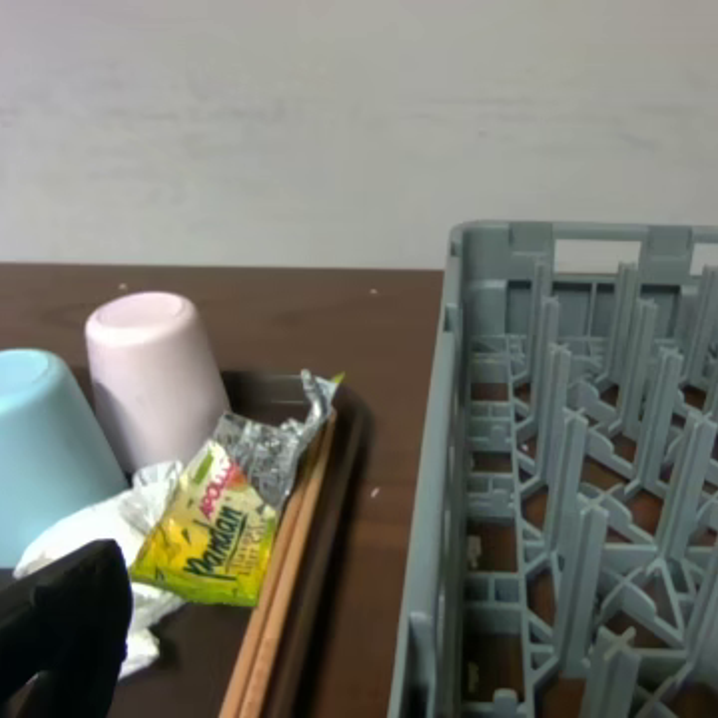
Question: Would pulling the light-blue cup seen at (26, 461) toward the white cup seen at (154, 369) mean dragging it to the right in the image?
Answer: yes

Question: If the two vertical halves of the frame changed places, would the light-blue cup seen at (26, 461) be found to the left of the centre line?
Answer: no

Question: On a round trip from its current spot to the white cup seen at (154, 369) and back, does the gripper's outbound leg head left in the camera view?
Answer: yes

